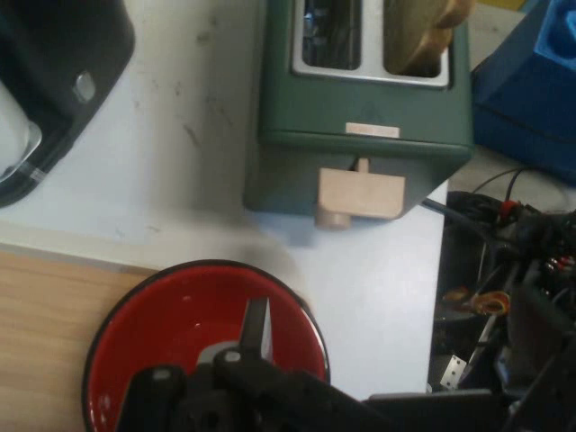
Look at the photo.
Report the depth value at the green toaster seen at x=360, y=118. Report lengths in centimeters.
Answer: 30.4
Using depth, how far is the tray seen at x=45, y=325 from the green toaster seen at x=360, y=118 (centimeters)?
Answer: 27.3
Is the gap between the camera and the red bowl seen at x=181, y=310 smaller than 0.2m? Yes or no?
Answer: no
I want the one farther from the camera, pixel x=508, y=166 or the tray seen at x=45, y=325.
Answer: pixel x=508, y=166
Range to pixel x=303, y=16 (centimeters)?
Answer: 32.3
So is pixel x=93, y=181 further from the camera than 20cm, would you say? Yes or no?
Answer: yes
